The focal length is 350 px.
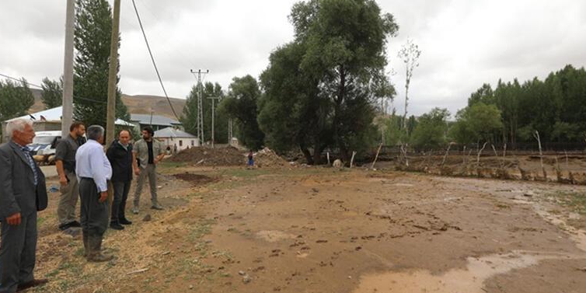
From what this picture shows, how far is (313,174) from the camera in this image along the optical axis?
54.6 feet

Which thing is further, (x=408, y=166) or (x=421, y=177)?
(x=408, y=166)

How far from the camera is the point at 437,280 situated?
3681 millimetres

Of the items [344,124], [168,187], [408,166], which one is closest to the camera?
[168,187]

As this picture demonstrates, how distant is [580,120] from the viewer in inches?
1414

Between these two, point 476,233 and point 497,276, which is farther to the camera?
point 476,233

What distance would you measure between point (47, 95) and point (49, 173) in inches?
1717

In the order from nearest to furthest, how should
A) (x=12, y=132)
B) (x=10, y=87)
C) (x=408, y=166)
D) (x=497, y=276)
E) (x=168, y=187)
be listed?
(x=12, y=132) < (x=497, y=276) < (x=168, y=187) < (x=408, y=166) < (x=10, y=87)

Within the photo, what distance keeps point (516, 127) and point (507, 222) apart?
130ft

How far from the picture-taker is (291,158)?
3256 cm

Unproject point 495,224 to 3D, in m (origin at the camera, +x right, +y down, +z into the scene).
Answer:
(3.78, 1.45, 6.44)

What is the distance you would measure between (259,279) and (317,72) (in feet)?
61.9

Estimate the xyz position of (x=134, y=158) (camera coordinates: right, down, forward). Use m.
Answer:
(-2.79, 0.22, 6.08)

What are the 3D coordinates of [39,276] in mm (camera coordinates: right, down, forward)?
(-2608, 1334, 3556)

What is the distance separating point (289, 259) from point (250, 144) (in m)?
28.6

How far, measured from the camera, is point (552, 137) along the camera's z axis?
36.7 meters

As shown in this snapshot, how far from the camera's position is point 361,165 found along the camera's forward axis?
26.4 meters

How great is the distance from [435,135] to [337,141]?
1945cm

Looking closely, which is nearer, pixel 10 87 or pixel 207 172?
pixel 207 172

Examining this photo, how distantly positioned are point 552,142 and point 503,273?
39.9 metres

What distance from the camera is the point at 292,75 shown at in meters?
23.1

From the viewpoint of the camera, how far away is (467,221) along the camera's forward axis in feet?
21.8

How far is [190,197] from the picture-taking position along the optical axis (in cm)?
906
